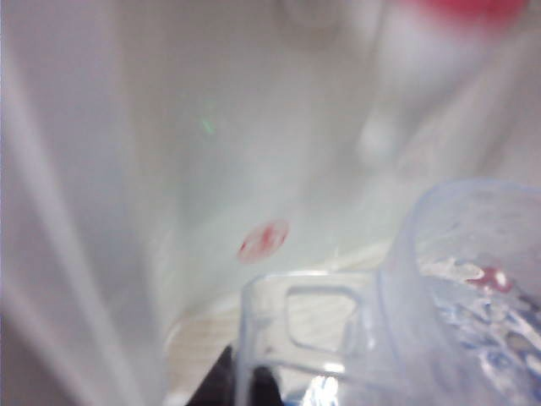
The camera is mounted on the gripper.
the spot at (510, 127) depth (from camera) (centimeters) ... 21.7
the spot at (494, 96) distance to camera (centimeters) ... 18.6
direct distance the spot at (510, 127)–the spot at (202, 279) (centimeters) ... 18.9
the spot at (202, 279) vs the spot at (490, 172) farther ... spot at (490, 172)
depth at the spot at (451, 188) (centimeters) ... 23.8
